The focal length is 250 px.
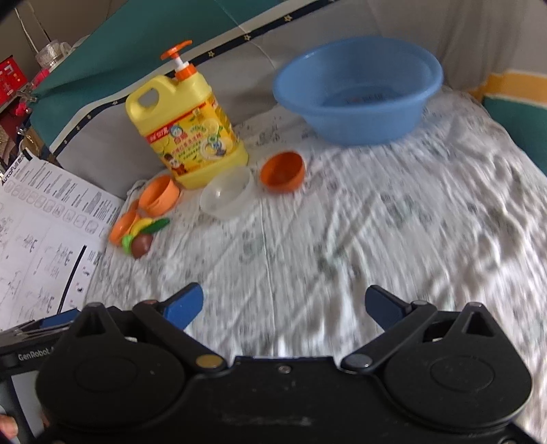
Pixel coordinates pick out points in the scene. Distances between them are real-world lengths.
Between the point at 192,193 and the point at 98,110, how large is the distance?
36.9cm

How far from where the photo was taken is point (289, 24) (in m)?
0.376

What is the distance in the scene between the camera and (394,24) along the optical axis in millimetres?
341

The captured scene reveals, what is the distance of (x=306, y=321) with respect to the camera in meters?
0.243

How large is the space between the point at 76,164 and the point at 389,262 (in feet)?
2.861

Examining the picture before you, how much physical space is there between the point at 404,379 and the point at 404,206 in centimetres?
26.5

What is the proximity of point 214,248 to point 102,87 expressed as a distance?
0.544 metres

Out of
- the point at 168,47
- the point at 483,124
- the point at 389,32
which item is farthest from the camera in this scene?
the point at 168,47

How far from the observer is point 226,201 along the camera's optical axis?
1.314 feet

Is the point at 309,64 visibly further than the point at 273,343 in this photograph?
Yes

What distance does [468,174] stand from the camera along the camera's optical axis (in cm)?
25.8

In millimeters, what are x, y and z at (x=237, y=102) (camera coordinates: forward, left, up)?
(496, 97, 264)

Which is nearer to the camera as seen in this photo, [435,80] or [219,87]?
[435,80]

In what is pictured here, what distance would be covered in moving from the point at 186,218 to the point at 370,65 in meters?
0.457

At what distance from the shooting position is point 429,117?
345 mm

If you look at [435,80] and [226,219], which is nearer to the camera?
[435,80]

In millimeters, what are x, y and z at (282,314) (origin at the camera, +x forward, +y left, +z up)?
(259, 0, -94)

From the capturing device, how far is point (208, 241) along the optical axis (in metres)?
0.372

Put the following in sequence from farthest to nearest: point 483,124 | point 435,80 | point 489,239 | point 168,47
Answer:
point 168,47 → point 483,124 → point 435,80 → point 489,239

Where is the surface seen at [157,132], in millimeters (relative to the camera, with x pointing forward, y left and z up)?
(380, 215, 161)

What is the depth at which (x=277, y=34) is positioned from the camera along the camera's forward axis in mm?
399

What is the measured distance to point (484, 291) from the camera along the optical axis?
178mm

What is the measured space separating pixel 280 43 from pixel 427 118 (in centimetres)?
31.9
